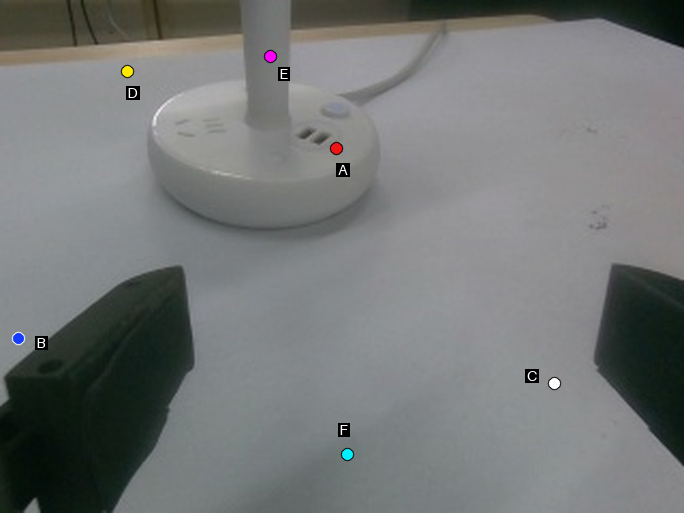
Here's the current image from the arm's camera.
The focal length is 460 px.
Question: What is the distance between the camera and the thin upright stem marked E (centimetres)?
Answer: 20.9

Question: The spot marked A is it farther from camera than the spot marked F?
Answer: Yes

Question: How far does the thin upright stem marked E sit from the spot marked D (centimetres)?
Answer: 18.1

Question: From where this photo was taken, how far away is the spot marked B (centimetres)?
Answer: 15.9

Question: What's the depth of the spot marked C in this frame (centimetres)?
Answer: 16.9

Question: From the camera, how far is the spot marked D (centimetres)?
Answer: 33.5

